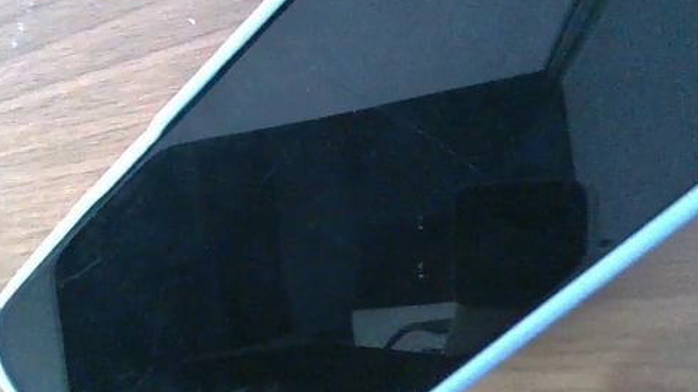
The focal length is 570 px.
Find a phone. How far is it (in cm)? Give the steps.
Position in the image: (475, 104)
Opposite edges: (241, 26), (505, 356)
Size in pixels = √((505 − 241)² + (356 − 26)²) = 423 px
Physical size ≈ 7.6 cm
Distance from the camera = focal length × physical size ÷ size in pixels = 570 × 7.6 ÷ 423 = 10.2 cm
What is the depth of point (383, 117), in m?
0.099
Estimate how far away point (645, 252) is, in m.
0.086
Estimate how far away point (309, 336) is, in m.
0.103
